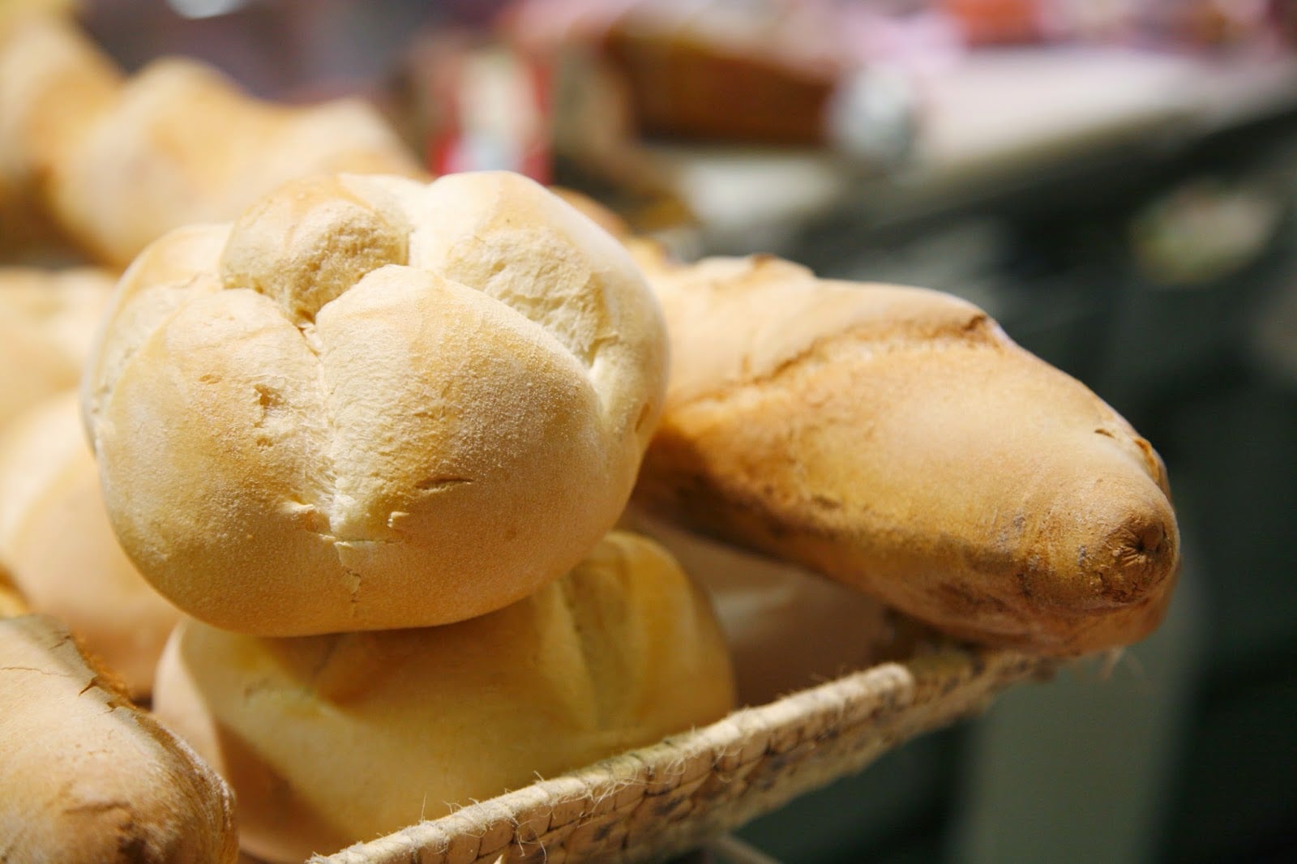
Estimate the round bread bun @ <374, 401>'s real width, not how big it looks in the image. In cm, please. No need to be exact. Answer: 10 cm
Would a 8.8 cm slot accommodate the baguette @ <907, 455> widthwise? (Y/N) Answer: Y
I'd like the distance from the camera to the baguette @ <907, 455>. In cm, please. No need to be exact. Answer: 35 cm
